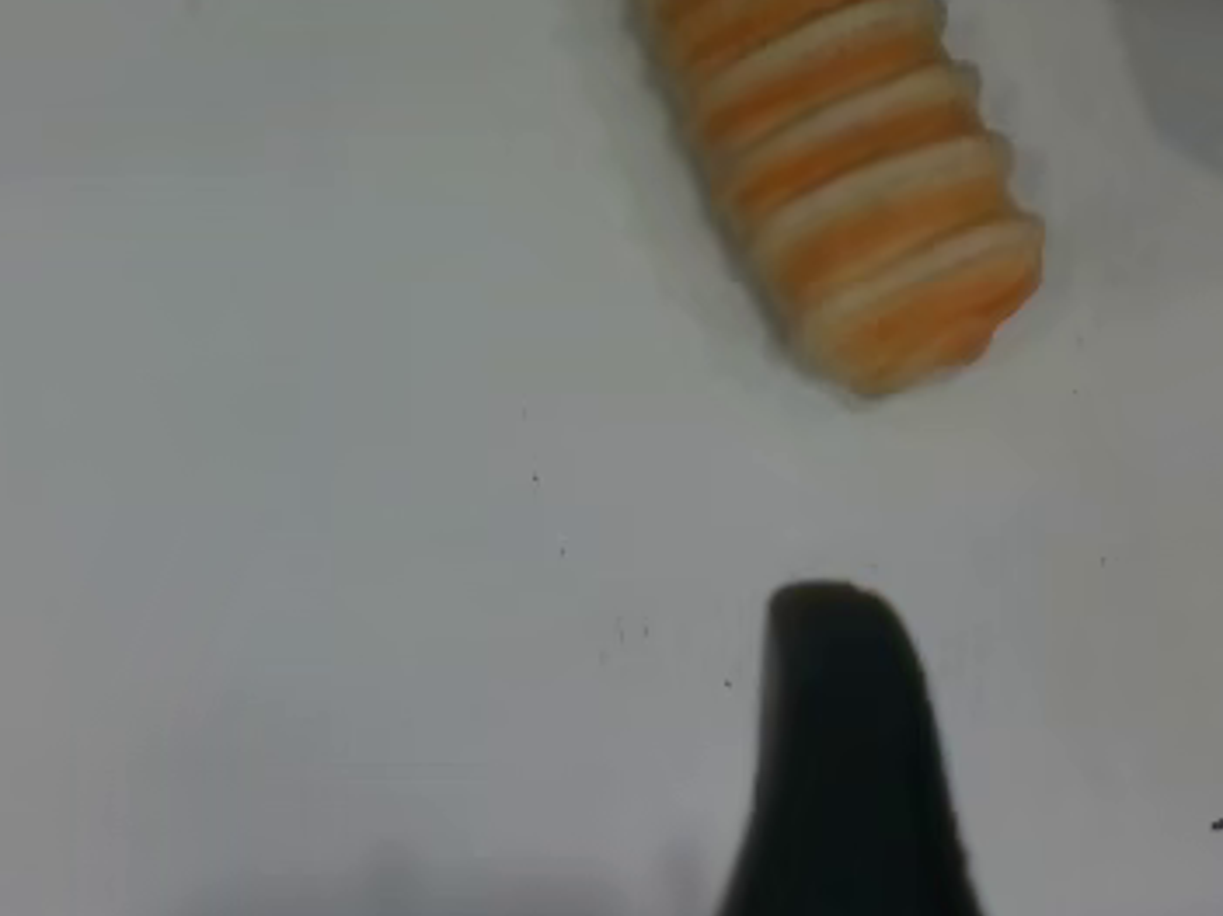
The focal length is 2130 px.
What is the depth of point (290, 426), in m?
0.481
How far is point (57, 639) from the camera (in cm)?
46.7
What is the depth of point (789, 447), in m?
0.480
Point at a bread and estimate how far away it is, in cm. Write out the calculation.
Position in the image: (848, 154)
Edges: (686, 139), (943, 22)
Span in pixels = sqrt((943 - 686)**2 + (139 - 22)**2) = 282 px
Actual span ~ 6.2 cm
Distance from the camera = focal length * actual span / span in pixels = 2130 * 6.2 / 282 = 46.8 cm
